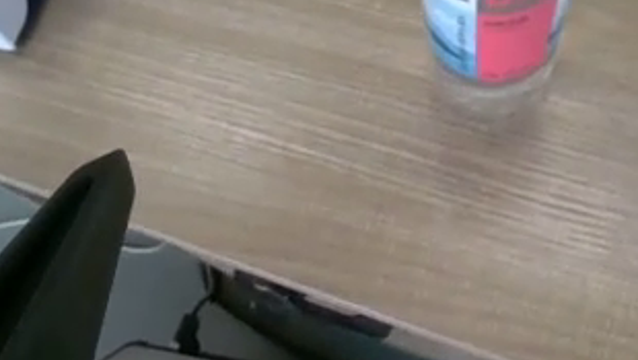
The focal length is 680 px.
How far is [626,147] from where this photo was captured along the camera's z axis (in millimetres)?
327

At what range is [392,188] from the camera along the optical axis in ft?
1.13

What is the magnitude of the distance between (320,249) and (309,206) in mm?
23

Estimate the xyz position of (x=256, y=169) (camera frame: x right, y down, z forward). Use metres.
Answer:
(-0.033, -0.005, 0.358)

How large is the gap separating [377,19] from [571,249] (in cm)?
16.0

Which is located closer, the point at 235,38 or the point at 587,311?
the point at 587,311

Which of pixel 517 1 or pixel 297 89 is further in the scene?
pixel 297 89

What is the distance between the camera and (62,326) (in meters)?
0.09

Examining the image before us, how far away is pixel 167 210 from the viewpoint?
360 mm

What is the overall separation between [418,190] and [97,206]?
9.76 inches

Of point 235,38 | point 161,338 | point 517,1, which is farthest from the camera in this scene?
point 161,338

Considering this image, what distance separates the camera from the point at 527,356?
1.000ft

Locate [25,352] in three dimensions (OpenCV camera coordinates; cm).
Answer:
(-3.5, 2.1, 8.1)

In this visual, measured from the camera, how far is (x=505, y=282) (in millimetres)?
319

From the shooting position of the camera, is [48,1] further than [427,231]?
Yes

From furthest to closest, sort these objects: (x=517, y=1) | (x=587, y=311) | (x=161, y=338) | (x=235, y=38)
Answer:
(x=161, y=338) > (x=235, y=38) > (x=587, y=311) > (x=517, y=1)

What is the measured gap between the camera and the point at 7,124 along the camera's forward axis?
38.9 centimetres

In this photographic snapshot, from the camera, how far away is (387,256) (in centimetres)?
33.4

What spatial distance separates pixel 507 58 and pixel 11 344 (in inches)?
9.12

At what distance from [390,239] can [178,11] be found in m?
0.18

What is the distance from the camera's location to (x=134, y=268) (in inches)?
42.02

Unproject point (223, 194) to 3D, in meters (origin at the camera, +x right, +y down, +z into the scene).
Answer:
(-0.050, 0.008, 0.358)

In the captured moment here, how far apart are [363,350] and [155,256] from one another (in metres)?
0.36
